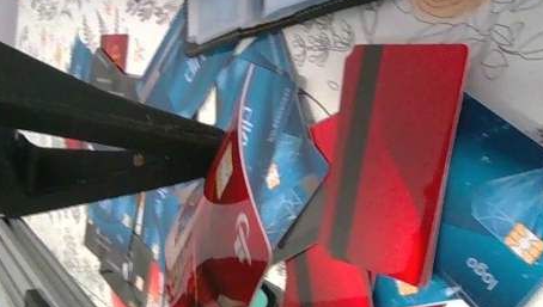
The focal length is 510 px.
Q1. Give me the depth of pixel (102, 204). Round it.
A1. 16 in

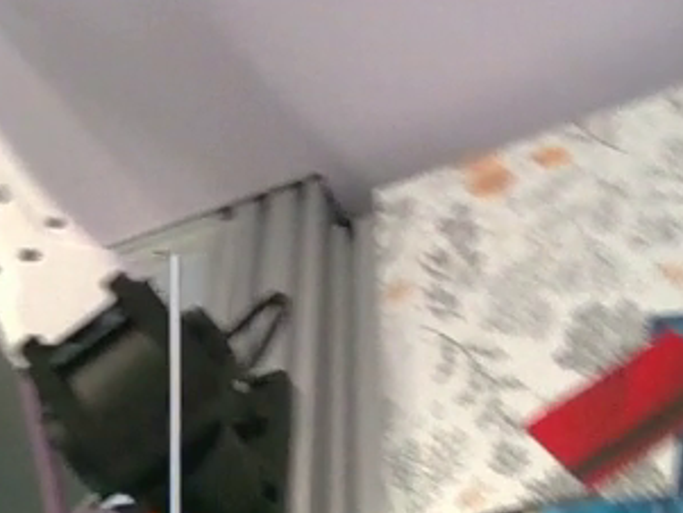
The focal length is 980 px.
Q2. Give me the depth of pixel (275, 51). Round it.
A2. 27 in

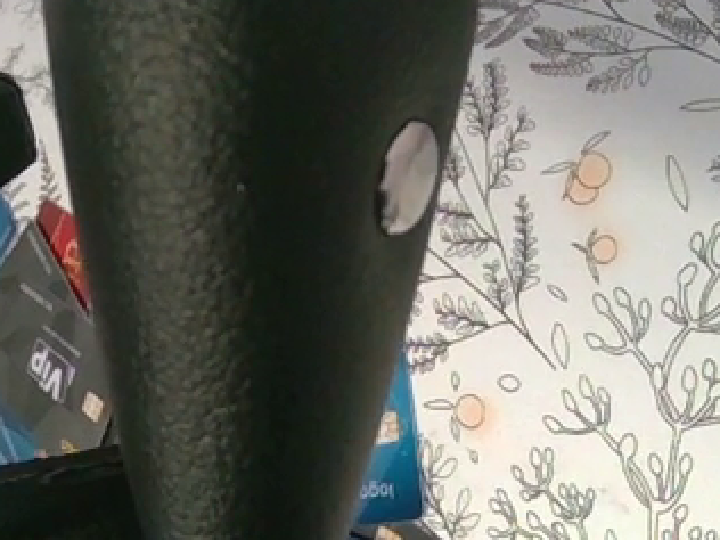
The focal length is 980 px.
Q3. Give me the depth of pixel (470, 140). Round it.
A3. 11 in

